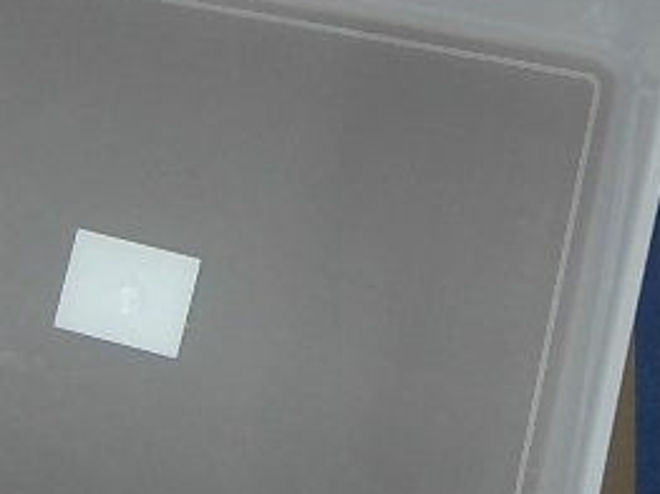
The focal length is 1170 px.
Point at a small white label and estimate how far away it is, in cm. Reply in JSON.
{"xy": [129, 291], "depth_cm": 40.8}
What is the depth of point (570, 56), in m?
0.394
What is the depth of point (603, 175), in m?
0.393
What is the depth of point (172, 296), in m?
0.407
